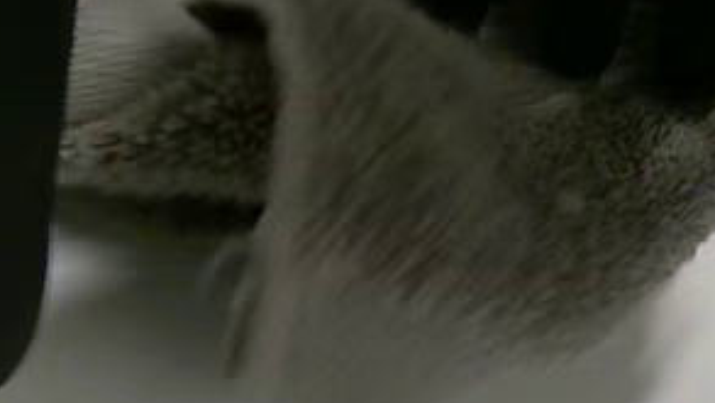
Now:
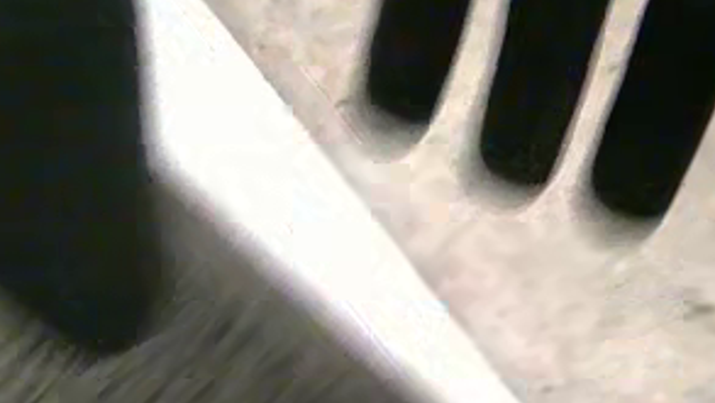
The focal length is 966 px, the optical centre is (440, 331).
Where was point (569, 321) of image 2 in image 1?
out of view
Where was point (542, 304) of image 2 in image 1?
out of view
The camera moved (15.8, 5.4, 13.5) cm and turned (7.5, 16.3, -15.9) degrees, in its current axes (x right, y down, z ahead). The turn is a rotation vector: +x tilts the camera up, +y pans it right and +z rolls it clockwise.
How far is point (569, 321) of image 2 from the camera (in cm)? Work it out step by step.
In image 1: out of view, so can't triangulate
Estimated depth ≈ 50.5 cm
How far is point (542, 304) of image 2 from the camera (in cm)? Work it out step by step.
In image 1: out of view, so can't triangulate
Estimated depth ≈ 50.7 cm
